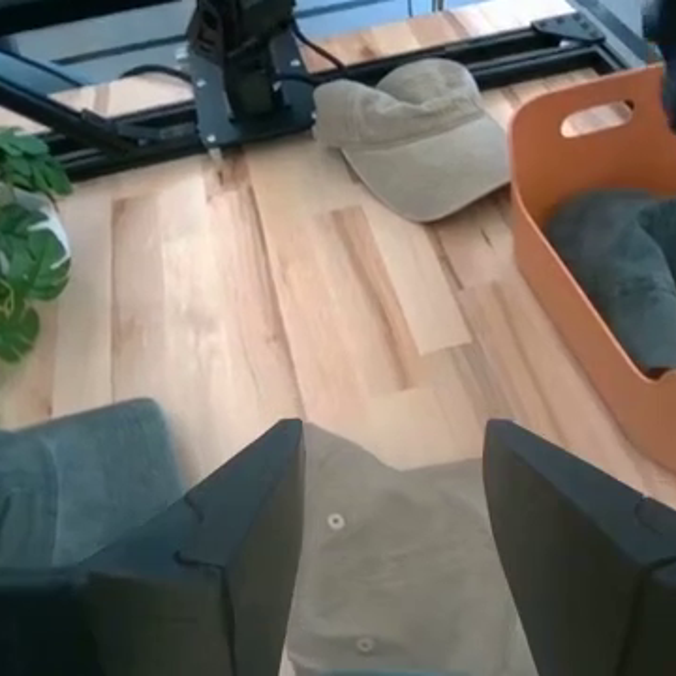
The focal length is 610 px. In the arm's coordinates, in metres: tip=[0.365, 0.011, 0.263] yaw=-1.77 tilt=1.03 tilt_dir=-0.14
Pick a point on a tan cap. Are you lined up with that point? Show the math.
Tan cap: pixel (395, 566)
Going straight down, the gripper lands: below the image
Error right in the image ≈ -0.008 m
Error up in the image ≈ 0.050 m
Image right, in the arm's axes = (cos(yaw), sin(yaw)) = (cos(-1.77), sin(-1.77)) = (-0.198, -0.980)
Image up, in the arm's axes = (-sin(yaw), cos(yaw)) = (0.980, -0.198)
Move = error right × image right + error up × image up = -0.008 × (-0.198, -0.980) + 0.050 × (0.980, -0.198) = (0.051, -0.002) m
New position = tip + move = (0.365, 0.011) + (0.051, -0.002) = (0.416, 0.009) m
Length of the move = √(0.051² + (-0.002)²) = 0.051 m
Lined up (within 0.02 m)? 0.051 ≥ 0.02, so no
